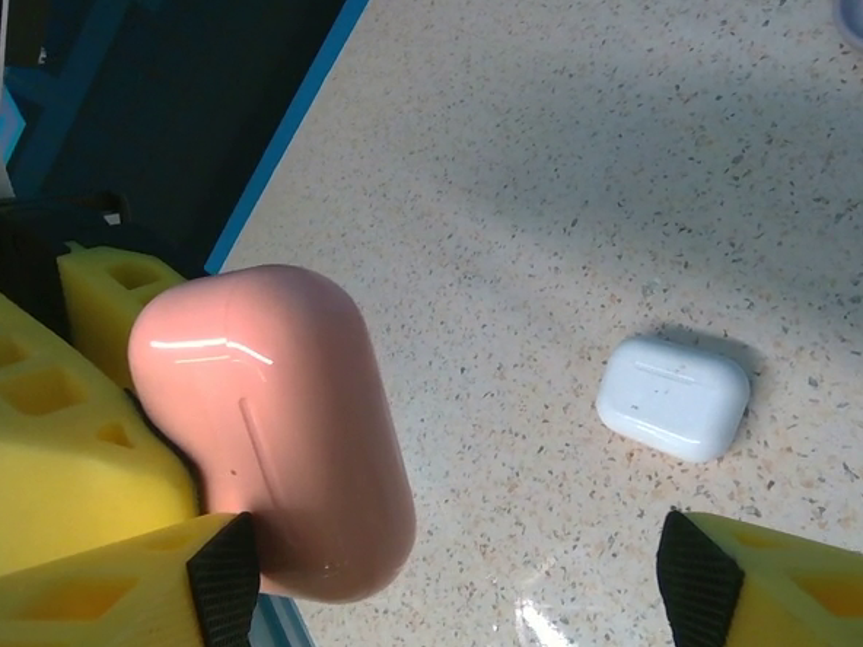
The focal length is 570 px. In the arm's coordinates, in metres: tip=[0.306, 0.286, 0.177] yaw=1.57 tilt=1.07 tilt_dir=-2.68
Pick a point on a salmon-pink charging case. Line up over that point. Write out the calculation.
Salmon-pink charging case: pixel (252, 360)
Going straight down, the gripper lands at: (748, 571)
Error right in the image: about -0.006 m
Error up in the image: about 0.022 m
Image right, in the arm's axes = (cos(yaw), sin(yaw)) = (cos(1.57), sin(1.57)) = (0.001, 1.000)
Image up, in the arm's axes = (-sin(yaw), cos(yaw)) = (-1.000, 0.001)
Move = error right * image right + error up * image up = -0.006 * (0.001, 1.000) + 0.022 * (-1.000, 0.001) = (-0.022, -0.006) m
Target = tip + move = (0.306, 0.286) + (-0.022, -0.006) = (0.284, 0.280) m
Length of the move = sqrt((-0.022)^2 + (-0.006)^2) = 0.023 m
Lined up before the move (within 0.02 m)? 0.023 >= 0.02, so no
